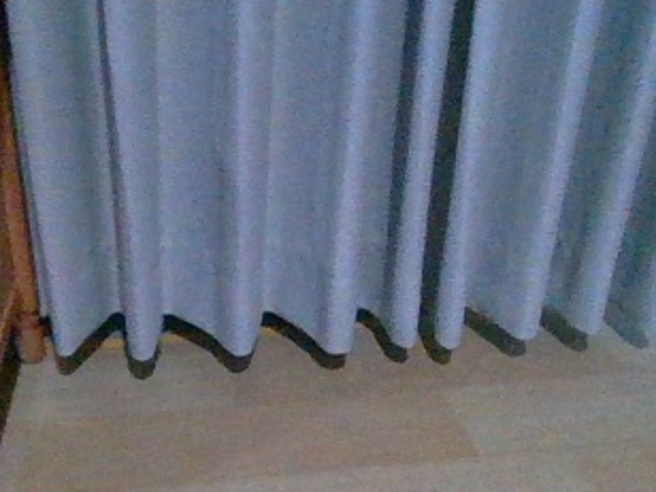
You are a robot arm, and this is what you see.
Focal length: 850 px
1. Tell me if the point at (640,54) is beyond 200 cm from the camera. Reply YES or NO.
NO
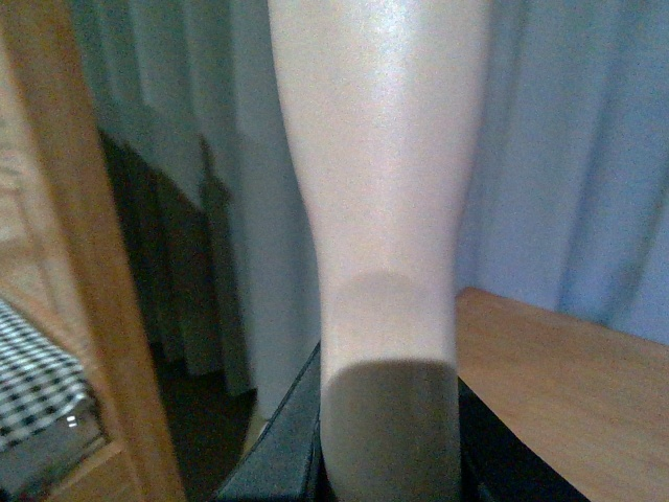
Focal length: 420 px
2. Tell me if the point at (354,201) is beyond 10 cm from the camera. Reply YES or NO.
NO
